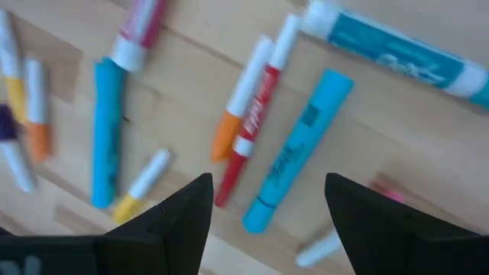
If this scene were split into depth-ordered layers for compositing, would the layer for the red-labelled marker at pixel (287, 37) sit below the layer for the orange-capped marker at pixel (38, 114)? No.
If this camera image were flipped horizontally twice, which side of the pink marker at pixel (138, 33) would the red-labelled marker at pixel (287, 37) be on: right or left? Right.
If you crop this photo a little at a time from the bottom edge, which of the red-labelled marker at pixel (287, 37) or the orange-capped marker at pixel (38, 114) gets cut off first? The orange-capped marker.
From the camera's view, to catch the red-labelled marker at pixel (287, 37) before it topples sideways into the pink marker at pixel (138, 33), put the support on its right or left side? Left.
